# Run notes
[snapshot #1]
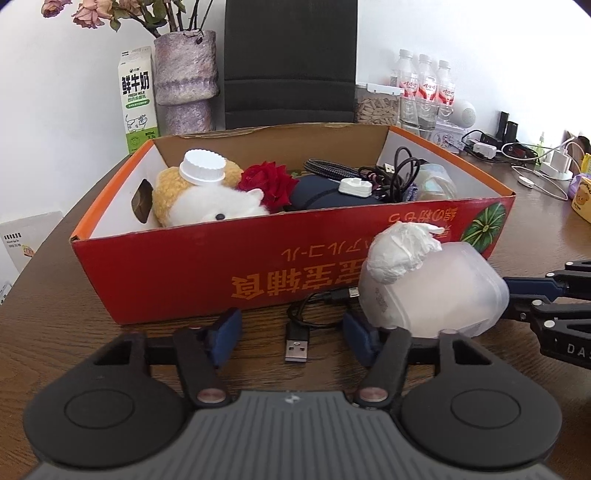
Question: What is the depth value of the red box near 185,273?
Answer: approximately 14.2 centimetres

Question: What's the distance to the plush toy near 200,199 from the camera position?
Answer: approximately 20.1 centimetres

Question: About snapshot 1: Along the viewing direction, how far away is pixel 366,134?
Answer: approximately 35.3 centimetres

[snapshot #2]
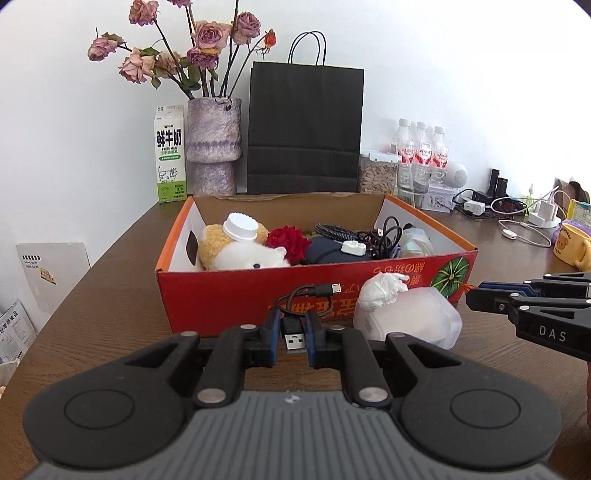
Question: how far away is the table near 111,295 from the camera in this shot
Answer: approximately 27.7 centimetres

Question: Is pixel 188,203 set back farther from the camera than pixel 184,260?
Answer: yes

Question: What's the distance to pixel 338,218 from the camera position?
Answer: approximately 45.9 centimetres

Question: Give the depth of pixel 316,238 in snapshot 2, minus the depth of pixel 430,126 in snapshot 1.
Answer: -12.0 centimetres

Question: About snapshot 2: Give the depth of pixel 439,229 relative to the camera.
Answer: approximately 33.0 centimetres

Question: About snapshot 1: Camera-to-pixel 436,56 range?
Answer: approximately 51.8 centimetres

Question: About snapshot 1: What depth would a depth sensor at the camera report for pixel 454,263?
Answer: approximately 14.9 centimetres

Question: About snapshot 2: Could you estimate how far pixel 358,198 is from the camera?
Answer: approximately 45.2 centimetres

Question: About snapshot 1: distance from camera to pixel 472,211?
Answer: approximately 17.0 centimetres

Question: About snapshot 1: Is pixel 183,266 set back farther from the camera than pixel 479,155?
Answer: no

